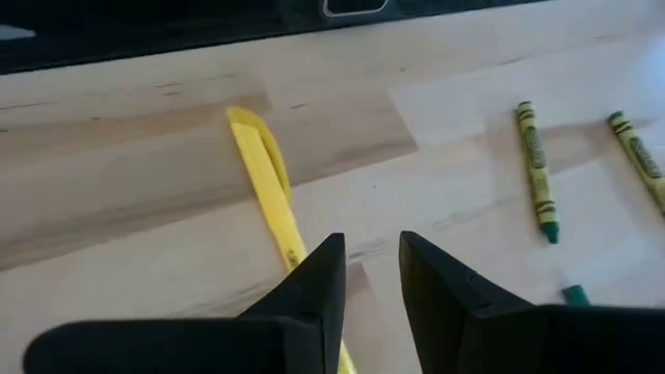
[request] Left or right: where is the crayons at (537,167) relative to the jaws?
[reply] right
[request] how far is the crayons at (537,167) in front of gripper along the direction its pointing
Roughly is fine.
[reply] ~9 cm
